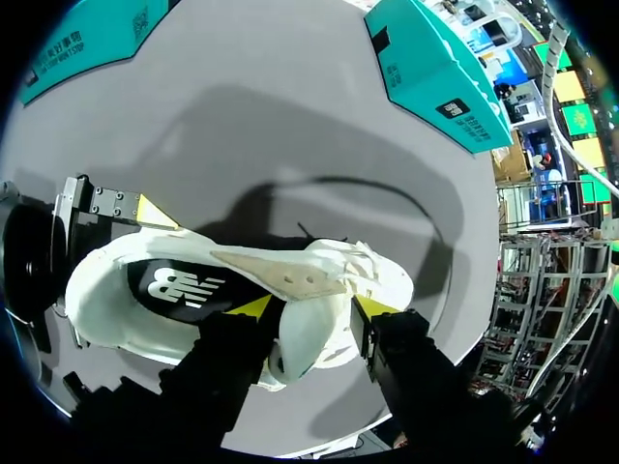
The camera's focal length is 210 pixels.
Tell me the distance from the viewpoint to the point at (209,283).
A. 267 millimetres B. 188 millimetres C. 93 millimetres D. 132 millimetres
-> D
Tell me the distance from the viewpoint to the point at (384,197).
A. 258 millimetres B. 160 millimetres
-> A
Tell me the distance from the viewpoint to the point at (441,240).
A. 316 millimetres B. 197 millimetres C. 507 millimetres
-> A
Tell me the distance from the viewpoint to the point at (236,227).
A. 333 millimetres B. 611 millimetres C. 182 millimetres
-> C
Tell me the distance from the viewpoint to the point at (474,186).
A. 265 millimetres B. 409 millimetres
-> B
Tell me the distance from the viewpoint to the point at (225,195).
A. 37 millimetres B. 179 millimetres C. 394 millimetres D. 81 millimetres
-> B
